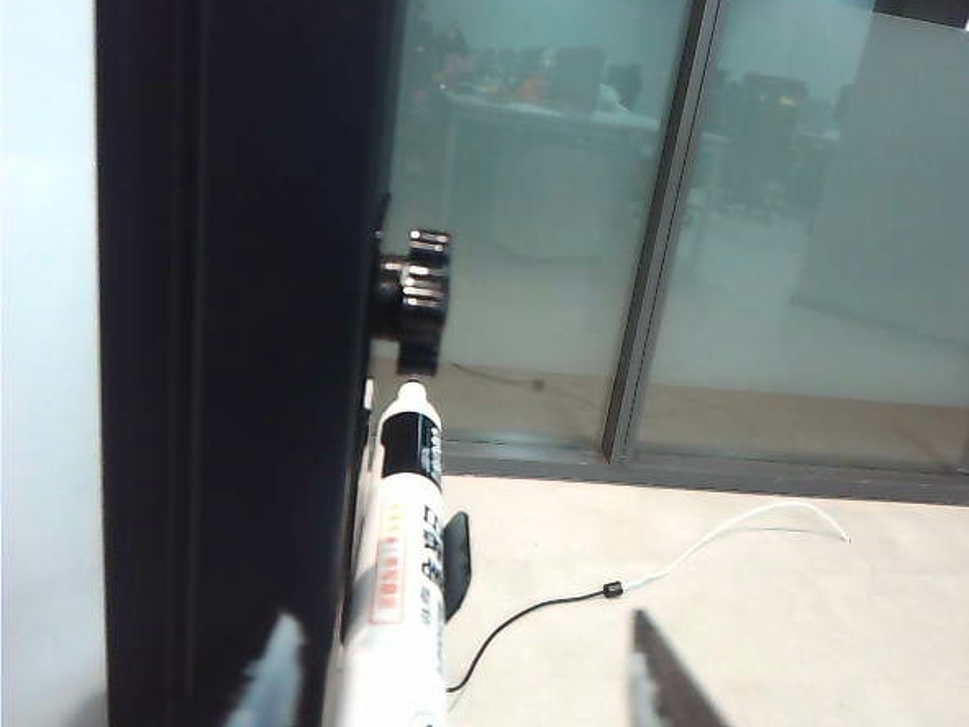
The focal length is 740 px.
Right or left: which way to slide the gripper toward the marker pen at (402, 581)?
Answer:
Left
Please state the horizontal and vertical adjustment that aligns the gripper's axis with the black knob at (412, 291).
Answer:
9 millimetres to the left, 32 millimetres up
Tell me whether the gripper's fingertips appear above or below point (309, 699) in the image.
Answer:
Above
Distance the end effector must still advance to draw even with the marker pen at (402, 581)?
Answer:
17 millimetres
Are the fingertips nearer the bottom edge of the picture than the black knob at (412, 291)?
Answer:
Yes
